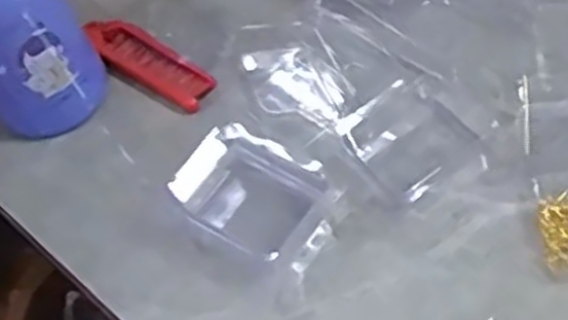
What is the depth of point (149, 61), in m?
0.521
